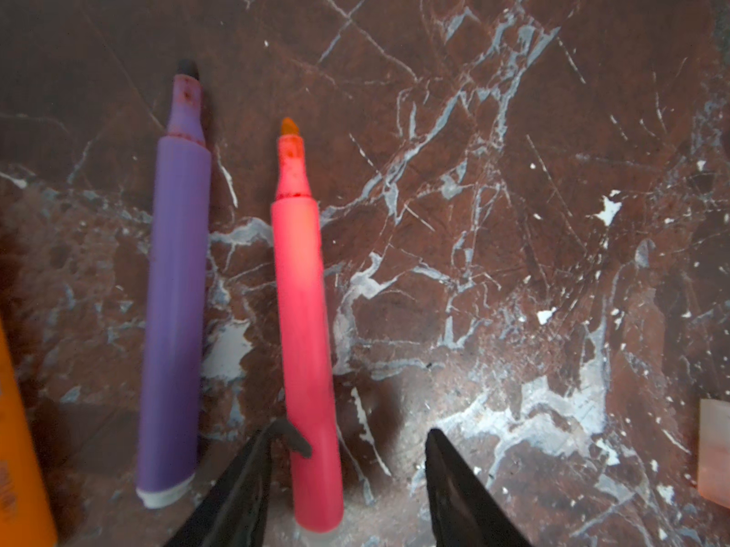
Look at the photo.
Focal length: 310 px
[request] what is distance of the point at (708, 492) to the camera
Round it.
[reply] 13 cm from the camera.
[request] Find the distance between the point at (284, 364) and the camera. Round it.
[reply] It's about 9 cm away.
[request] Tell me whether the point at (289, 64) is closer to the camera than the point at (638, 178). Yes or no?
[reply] yes
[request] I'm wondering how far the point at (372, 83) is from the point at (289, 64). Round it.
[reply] That's roughly 3 cm.
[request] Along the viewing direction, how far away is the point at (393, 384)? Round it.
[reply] 11 cm, roughly.
